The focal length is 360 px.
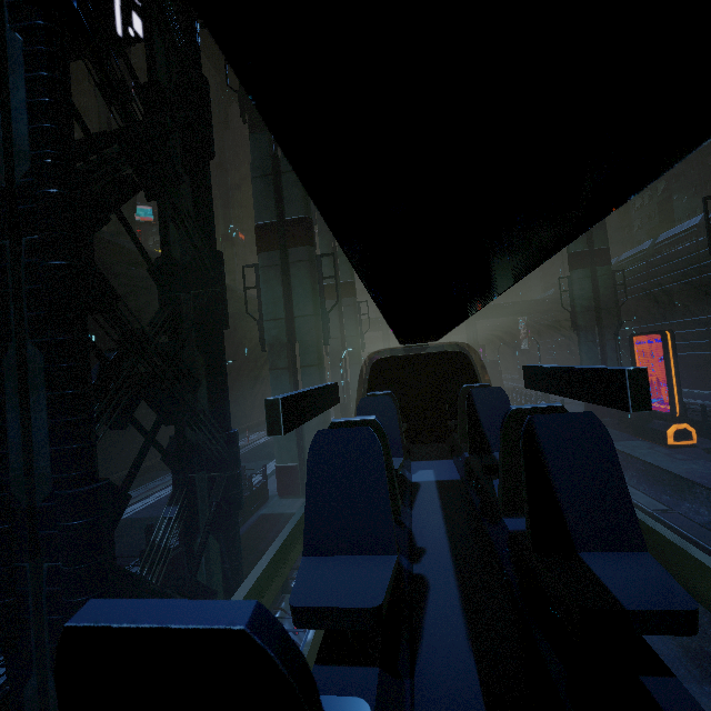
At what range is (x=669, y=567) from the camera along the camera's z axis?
1876 millimetres

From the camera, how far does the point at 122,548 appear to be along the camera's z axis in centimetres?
1022

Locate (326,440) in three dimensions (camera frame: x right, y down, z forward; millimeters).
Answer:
(-174, 503, 2105)

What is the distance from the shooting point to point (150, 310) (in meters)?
23.0

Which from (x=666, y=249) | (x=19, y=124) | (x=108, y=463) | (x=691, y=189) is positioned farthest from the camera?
(x=691, y=189)

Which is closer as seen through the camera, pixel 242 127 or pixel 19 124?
pixel 19 124

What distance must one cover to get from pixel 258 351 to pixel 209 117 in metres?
34.5

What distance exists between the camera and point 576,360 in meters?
48.5

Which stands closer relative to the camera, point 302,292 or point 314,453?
point 314,453

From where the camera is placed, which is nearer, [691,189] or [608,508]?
[608,508]

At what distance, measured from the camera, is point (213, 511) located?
5324mm

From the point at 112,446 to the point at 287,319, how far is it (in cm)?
1400

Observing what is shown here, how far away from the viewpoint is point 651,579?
1.51 meters

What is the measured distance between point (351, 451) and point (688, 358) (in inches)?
1552

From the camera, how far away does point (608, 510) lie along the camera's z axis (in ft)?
5.84

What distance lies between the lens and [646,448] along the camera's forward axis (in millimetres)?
14984

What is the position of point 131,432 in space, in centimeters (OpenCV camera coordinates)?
(-1308, 451, 2077)

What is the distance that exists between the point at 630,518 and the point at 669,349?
17.4 metres

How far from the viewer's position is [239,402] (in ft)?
111

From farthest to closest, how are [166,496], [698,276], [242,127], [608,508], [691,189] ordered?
[242,127] > [691,189] > [698,276] > [166,496] > [608,508]

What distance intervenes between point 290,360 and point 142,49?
58.2 m

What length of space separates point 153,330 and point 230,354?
28987 mm

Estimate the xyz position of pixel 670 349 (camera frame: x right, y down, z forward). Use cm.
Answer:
(1306, -25, 1474)
